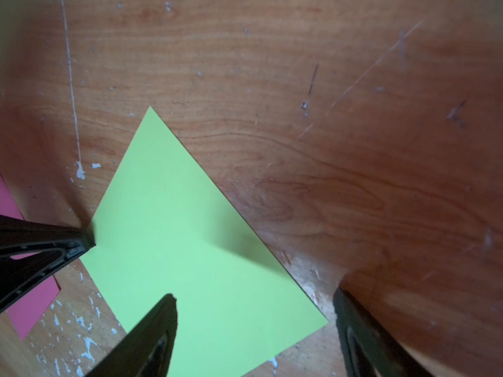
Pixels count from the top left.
**How much distance separates the camera from the pink paper at (29, 308)?**
9.4 inches

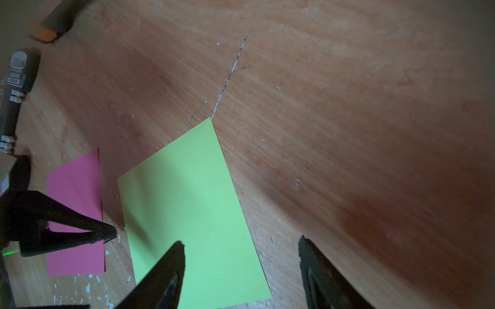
**How much distance separates the camera from the paper at (179, 200)?**
6.9 inches

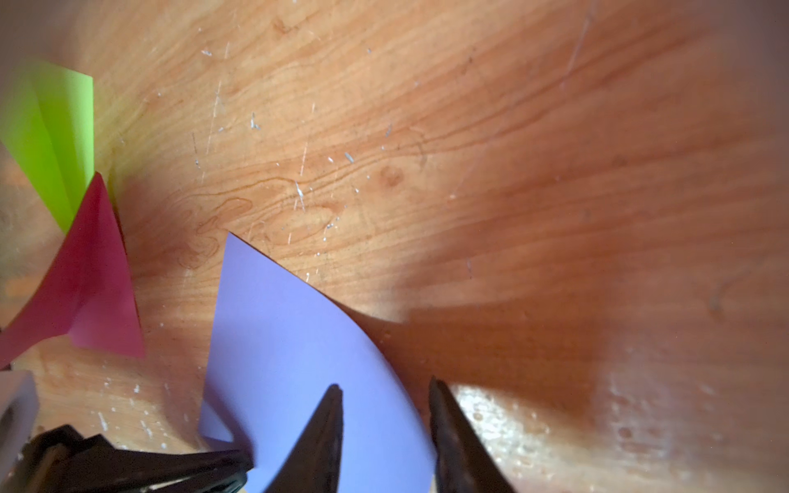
**How much distance separates the camera from the paper at (289, 346)?**
5.7 inches

